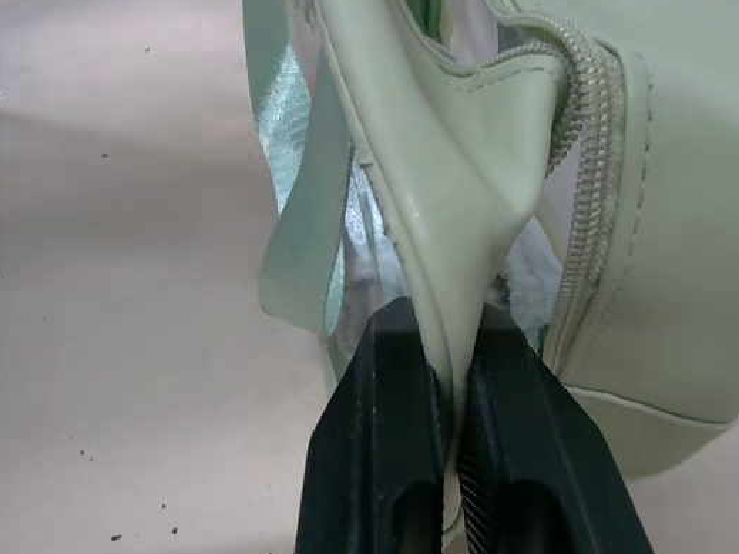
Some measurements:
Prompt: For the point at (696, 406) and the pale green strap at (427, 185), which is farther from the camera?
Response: The point at (696, 406).

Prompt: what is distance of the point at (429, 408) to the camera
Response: 0.06 meters.

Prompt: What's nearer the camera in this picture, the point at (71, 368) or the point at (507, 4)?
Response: The point at (507, 4).

